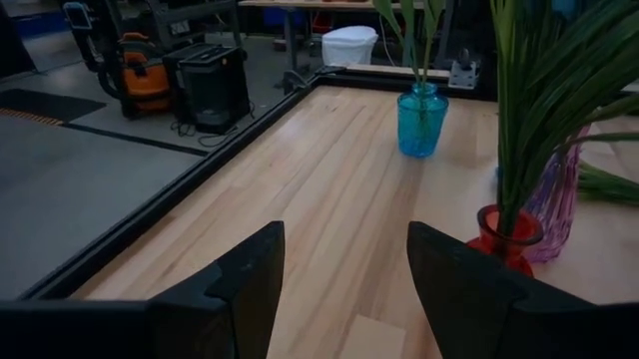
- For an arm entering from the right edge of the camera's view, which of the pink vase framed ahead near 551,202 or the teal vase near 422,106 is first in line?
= the pink vase framed ahead
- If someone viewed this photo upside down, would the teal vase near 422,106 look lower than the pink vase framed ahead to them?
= yes
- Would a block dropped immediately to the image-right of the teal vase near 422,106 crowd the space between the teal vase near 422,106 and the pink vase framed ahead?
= yes
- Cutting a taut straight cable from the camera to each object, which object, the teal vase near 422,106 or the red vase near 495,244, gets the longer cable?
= the teal vase
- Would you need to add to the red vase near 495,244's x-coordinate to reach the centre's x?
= no
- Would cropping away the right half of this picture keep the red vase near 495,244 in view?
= no
